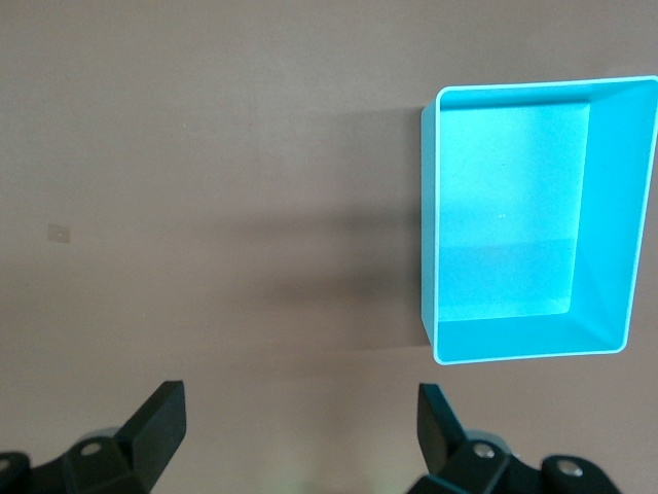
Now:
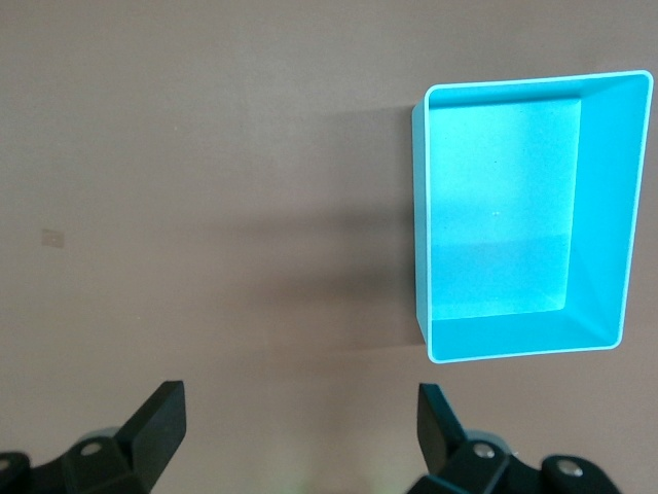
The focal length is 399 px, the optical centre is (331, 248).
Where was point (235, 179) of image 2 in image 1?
[243, 177]
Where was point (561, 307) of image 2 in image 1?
[566, 310]
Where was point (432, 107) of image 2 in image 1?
[442, 109]
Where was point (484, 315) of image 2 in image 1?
[489, 317]
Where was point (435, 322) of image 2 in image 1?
[441, 324]
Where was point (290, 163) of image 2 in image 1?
[298, 162]
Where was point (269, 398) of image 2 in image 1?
[272, 397]
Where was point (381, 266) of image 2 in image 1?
[387, 266]
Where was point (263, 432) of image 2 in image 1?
[266, 431]
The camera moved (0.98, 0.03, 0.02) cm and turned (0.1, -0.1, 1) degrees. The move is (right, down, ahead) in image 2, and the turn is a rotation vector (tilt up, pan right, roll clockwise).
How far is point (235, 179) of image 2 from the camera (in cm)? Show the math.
Match in image 1: (243, 177)
Lens distortion: small
With the camera's turn undone = (243, 177) rotated by (-0.1, 0.1, -1) degrees = (243, 179)
Disparity in x = 243 - 235 = 8 px, too small to triangulate
Estimated depth ~ 52.2 cm
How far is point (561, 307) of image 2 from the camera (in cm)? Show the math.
Match in image 1: (566, 310)
Lens distortion: small
With the camera's turn undone = (566, 310) rotated by (-0.1, 0.1, -1) degrees = (568, 307)
Disparity in x = 568 - 561 = 7 px, too small to triangulate
Estimated depth ~ 57.5 cm
